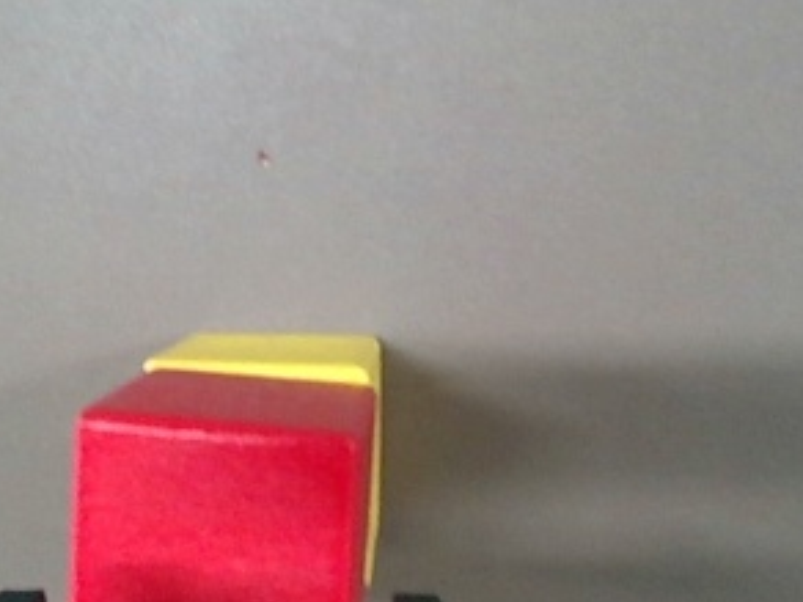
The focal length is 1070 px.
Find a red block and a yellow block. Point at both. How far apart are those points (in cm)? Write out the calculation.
Red block: at (221, 496), depth ≈ 17.7 cm
Yellow block: at (331, 358), depth ≈ 23.7 cm
Difference across the image ≈ 2.7 cm
Depth difference = 23.7 - 17.7 = 6.0 cm
Straight-line distance = √(difference across the image² + depth difference²) = √(2.7² + 6.0²) = 6.6 cm
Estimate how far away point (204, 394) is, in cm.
20.0
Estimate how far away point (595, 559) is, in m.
0.269
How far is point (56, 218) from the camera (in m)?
0.281
